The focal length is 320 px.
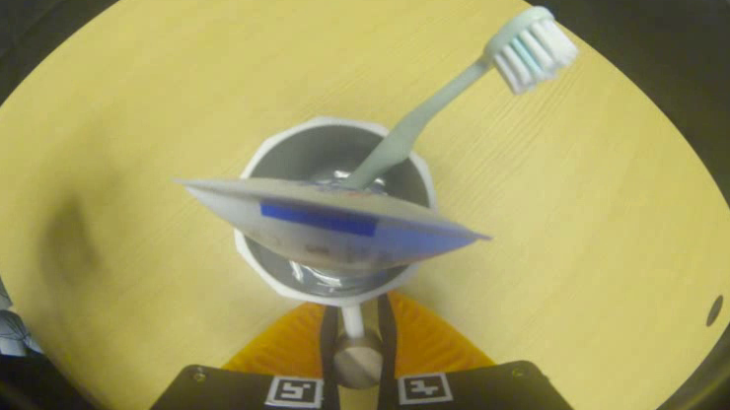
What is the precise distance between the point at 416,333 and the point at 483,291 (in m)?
0.13

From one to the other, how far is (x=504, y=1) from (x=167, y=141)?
425 mm

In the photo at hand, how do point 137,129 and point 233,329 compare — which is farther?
point 137,129

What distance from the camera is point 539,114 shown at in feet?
0.83

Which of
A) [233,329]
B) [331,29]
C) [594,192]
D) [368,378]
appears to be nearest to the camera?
[368,378]

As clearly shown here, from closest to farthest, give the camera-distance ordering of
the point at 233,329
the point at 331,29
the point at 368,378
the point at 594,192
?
1. the point at 368,378
2. the point at 233,329
3. the point at 594,192
4. the point at 331,29

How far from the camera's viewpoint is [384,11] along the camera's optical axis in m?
0.28

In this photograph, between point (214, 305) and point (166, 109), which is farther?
point (166, 109)

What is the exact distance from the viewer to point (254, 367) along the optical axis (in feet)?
0.29

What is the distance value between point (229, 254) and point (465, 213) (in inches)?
7.13

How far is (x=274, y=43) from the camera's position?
267mm

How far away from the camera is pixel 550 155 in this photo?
244mm

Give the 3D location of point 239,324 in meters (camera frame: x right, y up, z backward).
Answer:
(-0.092, -0.106, -0.212)

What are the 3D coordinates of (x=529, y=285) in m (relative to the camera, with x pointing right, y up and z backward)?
(0.128, -0.076, -0.220)

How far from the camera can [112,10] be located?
0.28 metres

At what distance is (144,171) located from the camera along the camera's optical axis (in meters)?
0.23

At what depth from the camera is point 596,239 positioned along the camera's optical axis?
8.90 inches

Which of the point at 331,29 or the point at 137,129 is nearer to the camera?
the point at 137,129

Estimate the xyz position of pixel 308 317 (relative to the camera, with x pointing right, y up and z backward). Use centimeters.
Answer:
(-2.4, -5.6, -12.8)

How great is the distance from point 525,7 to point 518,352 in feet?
1.41

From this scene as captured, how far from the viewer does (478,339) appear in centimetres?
21.2

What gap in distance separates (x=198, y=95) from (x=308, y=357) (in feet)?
0.89

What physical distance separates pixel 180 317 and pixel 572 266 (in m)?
0.32
